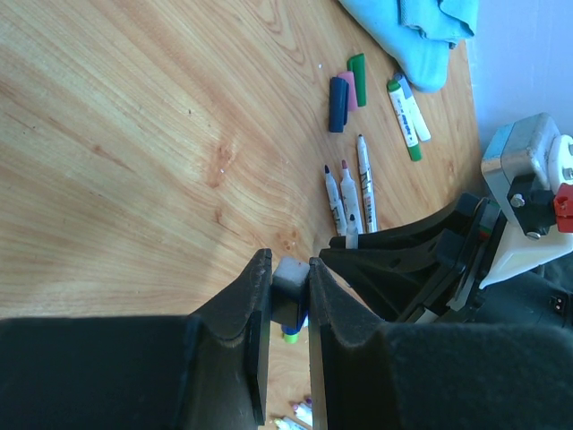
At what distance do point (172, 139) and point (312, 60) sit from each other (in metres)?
0.130

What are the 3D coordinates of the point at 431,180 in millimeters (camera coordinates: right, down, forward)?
(205, -56, 513)

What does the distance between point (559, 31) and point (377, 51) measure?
1.191 feet

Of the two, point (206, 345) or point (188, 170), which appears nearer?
point (206, 345)

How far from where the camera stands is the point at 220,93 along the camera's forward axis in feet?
0.637

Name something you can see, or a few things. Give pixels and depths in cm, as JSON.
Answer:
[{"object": "small dark pen cap", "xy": [337, 105], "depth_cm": 27.3}]

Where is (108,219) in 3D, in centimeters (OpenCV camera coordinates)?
(-8.3, 0.0, 15.7)

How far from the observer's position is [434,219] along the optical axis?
0.738 ft

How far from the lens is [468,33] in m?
0.376

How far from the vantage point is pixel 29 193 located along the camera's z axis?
132 mm

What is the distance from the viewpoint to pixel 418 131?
0.424 meters

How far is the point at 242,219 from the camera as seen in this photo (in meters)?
0.223

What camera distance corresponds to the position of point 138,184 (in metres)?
0.166

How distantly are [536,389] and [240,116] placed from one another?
0.656ft

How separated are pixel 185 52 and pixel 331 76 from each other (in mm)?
134

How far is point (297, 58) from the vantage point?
0.239 m

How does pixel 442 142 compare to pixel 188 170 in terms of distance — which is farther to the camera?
pixel 442 142

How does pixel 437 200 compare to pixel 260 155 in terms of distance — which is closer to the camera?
pixel 260 155
